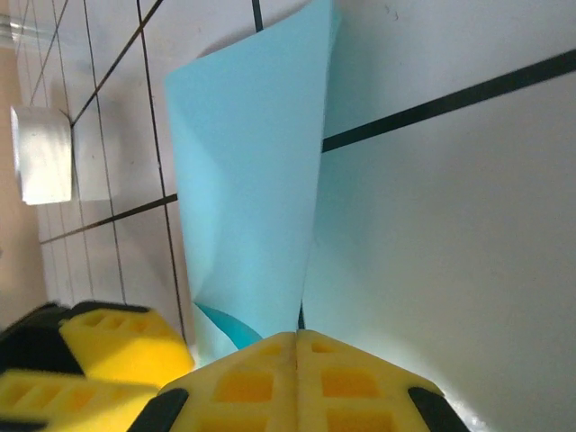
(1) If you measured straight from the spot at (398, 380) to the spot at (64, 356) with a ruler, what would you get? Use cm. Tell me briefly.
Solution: About 16.3cm apart.
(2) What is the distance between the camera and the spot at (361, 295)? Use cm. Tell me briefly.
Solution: About 10.5cm.
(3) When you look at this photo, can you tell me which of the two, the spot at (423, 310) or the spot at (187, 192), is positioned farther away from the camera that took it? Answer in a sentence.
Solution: I'd go with the spot at (187, 192).
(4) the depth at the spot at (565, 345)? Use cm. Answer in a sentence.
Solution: It's 6.9cm away.
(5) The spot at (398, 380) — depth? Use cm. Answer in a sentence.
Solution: It's roughly 6.5cm from the lens.
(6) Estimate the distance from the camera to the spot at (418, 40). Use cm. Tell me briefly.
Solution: Roughly 8.4cm.
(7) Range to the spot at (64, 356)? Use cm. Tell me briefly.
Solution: About 16.4cm from the camera.
